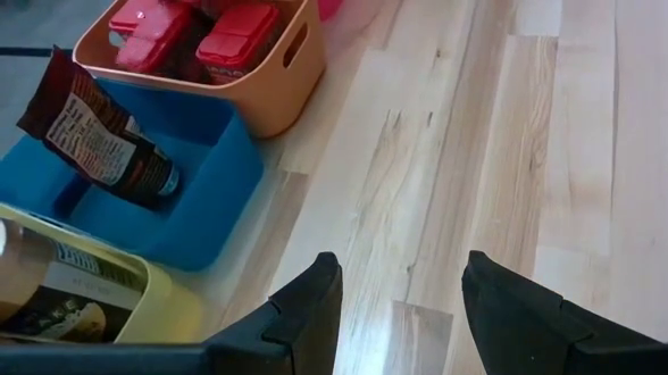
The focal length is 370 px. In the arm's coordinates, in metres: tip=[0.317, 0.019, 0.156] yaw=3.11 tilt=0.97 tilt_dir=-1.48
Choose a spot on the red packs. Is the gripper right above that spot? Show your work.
Red packs: at (194, 28)
Spot straight below the gripper: (425, 370)
Gap right in the image ≈ -0.167 m
Gap up in the image ≈ 0.260 m
Image right, in the arm's axes = (cos(yaw), sin(yaw)) = (cos(3.11), sin(3.11)) = (-1.000, 0.032)
Image up, in the arm's axes = (-sin(yaw), cos(yaw)) = (-0.032, -1.000)
Move = gap right × image right + gap up × image up = -0.167 × (-1.000, 0.032) + 0.260 × (-0.032, -1.000) = (0.159, -0.265) m
Target = tip + move = (0.317, 0.019) + (0.159, -0.265) = (0.476, -0.246) m
Length of the move = √(0.159² + (-0.265)²) = 0.309 m
Lined up (within 0.02 m)? 0.309 ≥ 0.02, so no
